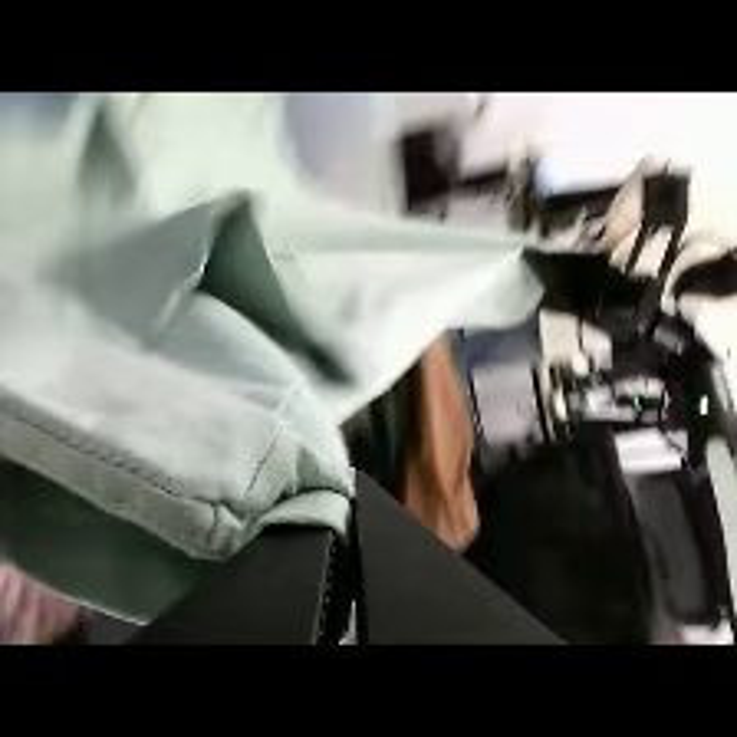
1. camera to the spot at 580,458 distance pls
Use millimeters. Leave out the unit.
1717
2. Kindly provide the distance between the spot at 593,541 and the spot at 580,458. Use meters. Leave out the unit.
0.184
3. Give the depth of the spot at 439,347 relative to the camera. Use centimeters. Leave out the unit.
100.9
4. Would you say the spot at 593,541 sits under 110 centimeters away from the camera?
no
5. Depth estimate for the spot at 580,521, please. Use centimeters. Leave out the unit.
165.9
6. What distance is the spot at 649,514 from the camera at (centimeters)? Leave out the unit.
164.1
